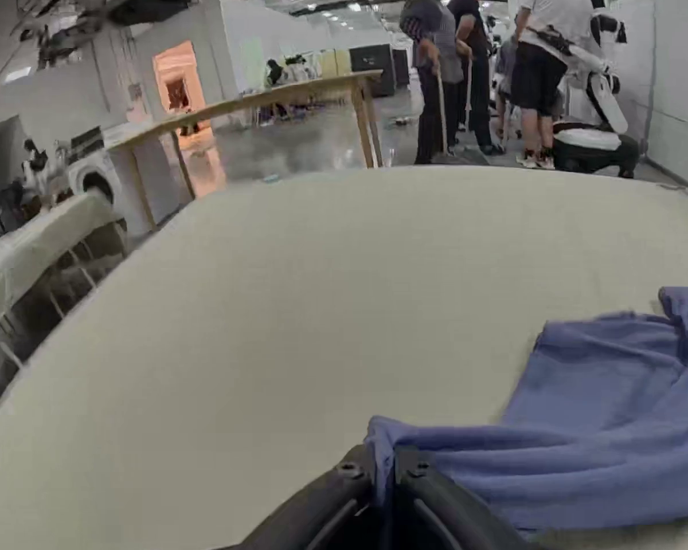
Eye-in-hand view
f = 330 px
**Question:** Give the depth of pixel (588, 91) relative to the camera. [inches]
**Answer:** The depth is 66.3 inches.

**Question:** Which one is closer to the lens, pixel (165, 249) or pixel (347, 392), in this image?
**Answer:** Pixel (347, 392).

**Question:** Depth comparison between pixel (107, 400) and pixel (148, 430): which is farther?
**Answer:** Pixel (107, 400) is farther.

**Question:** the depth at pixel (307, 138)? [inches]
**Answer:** The camera is 168.5 inches from pixel (307, 138).

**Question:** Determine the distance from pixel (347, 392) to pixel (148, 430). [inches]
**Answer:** Close to 9.4 inches.

